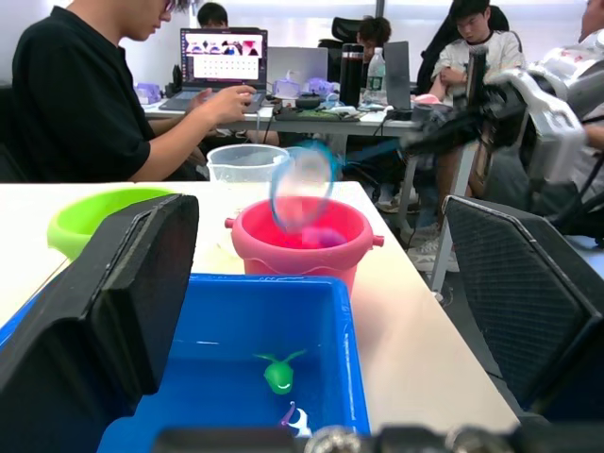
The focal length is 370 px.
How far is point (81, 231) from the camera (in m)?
0.344
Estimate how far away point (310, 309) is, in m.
0.260
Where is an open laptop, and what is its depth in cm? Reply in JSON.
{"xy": [225, 58], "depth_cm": 144.6}
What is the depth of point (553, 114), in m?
0.262
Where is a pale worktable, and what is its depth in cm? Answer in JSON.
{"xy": [415, 340], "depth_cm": 32.7}
